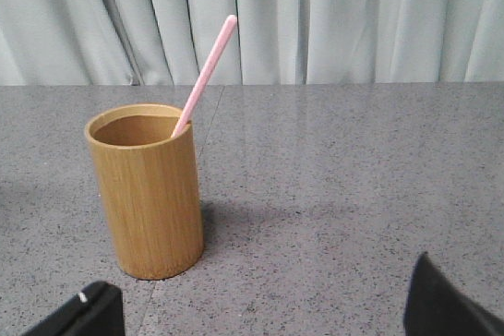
To slide the cup to the nearest side edge of the photo, which way should it move, right or left?
=> left
If the arm jogs its gripper a bit to the right in the camera image, does that move it toward or away from the cup?
=> away from
